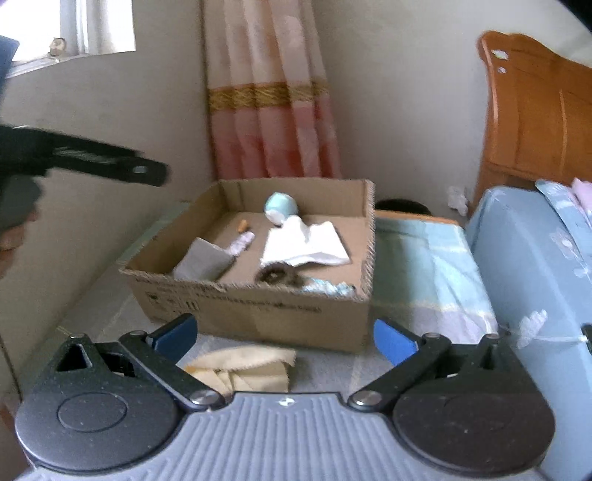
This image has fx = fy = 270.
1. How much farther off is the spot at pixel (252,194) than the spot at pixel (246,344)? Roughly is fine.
Around 18 cm
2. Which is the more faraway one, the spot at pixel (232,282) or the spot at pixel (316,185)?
The spot at pixel (316,185)
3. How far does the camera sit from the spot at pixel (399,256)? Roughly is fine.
Around 35 cm
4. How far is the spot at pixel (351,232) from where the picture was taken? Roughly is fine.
Around 39 cm
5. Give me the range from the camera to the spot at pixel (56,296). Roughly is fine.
Around 31 cm
